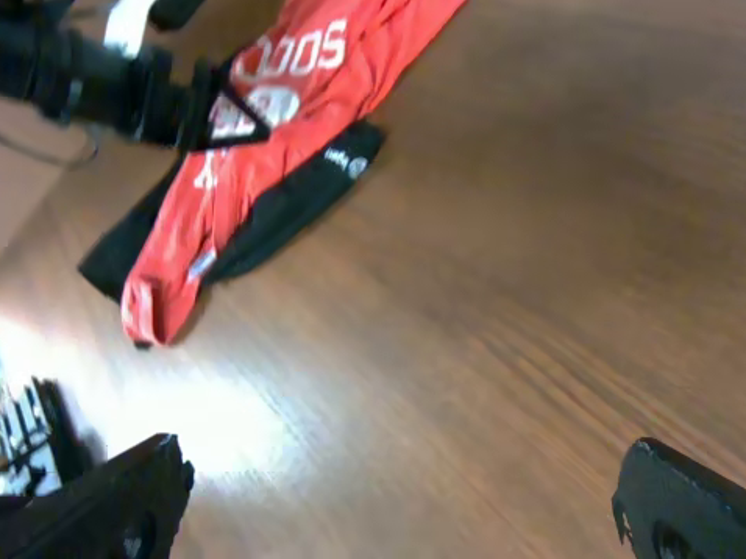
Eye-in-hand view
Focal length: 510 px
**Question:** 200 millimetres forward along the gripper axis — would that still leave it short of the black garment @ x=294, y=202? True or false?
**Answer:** True.

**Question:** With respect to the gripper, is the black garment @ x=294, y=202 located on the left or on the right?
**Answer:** Easy: left.

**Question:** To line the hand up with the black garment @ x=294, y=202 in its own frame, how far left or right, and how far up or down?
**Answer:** You'd move 104 millimetres to the left and 61 millimetres down.

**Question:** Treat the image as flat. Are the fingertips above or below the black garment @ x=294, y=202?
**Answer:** In the image, the fingertips are below the black garment @ x=294, y=202.

